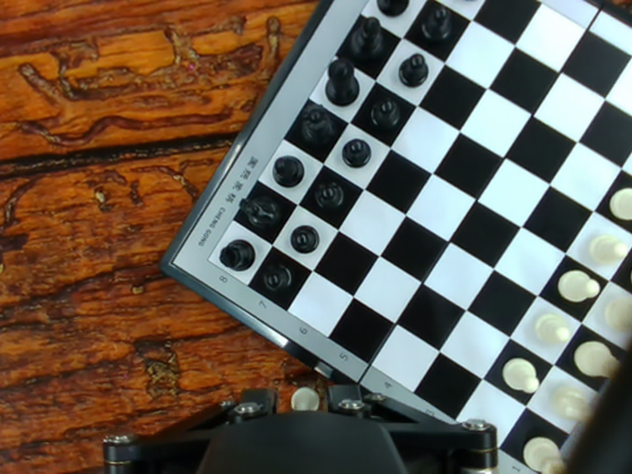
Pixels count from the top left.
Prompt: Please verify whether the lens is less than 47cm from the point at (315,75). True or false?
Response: true

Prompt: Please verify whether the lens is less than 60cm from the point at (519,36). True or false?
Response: true

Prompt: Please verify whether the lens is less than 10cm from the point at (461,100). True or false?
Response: false

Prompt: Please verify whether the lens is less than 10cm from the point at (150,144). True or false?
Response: false

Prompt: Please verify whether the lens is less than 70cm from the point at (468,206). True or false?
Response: true

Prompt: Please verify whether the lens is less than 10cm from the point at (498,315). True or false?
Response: false

